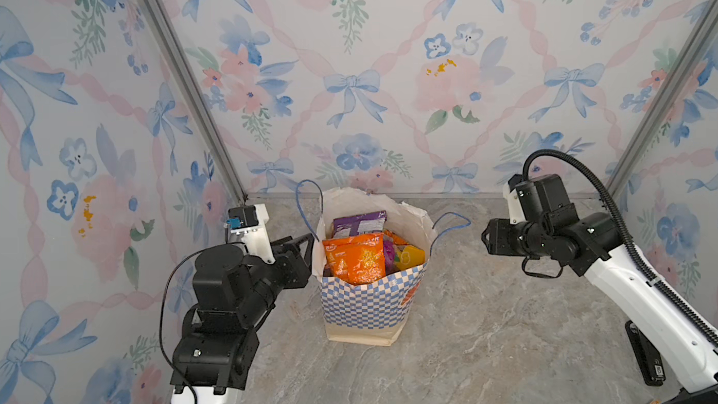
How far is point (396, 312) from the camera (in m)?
0.82
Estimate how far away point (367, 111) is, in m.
1.04
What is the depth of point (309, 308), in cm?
98.0
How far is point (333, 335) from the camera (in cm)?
92.3
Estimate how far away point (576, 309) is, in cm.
98.3
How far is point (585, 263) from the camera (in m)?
0.52
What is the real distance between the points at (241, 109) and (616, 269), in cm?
97.4
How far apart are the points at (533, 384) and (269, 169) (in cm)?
95.3
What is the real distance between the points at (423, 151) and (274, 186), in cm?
49.7
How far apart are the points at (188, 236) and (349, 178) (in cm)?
48.2
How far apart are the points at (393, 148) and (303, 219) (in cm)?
47.9
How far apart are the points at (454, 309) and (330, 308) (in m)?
0.34
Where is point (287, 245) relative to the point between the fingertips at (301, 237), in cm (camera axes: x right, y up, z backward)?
0.2, -1.2, 8.4
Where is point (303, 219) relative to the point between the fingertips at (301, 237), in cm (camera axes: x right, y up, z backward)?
-1.7, 3.4, -8.2
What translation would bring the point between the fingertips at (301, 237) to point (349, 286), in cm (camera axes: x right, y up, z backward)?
7.8, -9.3, -5.0
